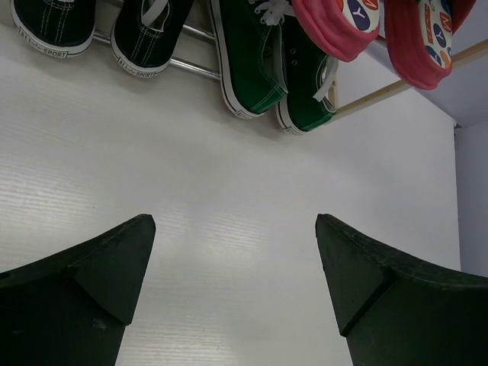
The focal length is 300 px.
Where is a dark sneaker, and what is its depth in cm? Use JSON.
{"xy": [58, 27], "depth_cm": 25.3}
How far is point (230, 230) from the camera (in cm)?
39.8
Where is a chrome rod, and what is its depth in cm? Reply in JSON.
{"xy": [101, 36], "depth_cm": 32.1}
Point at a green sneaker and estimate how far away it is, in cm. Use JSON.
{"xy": [309, 70], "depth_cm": 39.2}
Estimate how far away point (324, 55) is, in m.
0.383
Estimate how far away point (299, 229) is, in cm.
46.2
